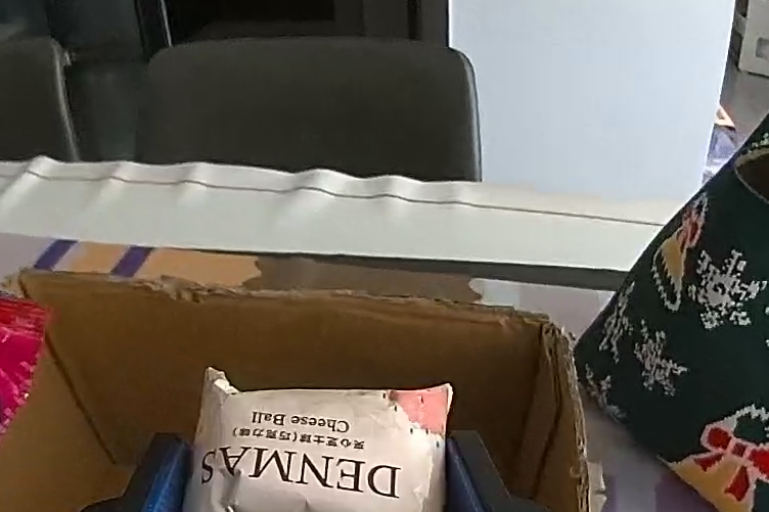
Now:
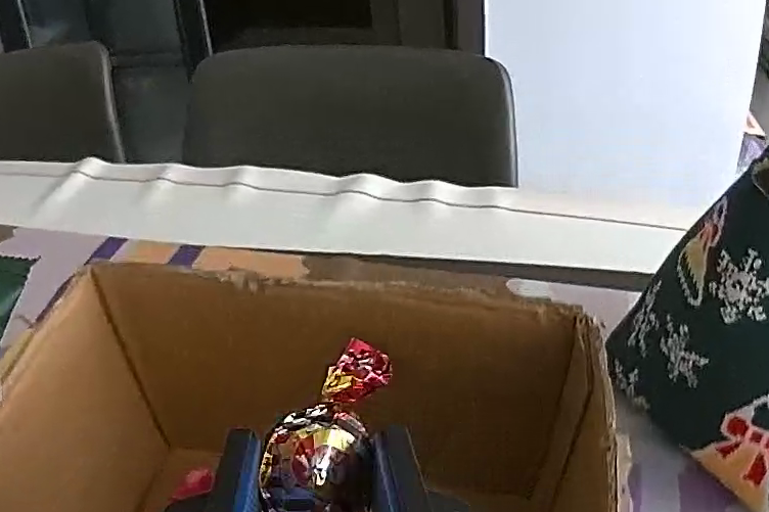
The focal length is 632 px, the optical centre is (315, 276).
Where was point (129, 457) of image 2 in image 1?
[69, 477]
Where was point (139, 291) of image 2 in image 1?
[66, 302]
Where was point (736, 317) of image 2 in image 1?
[718, 322]
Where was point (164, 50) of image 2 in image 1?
[124, 45]
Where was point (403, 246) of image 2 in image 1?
[361, 245]
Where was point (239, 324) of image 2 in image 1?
[175, 338]
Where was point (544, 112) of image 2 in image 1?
[510, 105]
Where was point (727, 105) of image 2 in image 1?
[698, 100]
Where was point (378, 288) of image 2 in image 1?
[322, 299]
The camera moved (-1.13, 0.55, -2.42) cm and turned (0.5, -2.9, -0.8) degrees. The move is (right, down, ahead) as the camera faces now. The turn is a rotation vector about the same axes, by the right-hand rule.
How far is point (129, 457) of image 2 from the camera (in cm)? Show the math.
In image 1: (69, 477)
Lens distortion: too large to triangulate
Depth by eye: about 33.3 cm
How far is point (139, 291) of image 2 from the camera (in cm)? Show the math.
In image 1: (66, 302)
Lens distortion: too large to triangulate
Depth by eye: about 29.0 cm
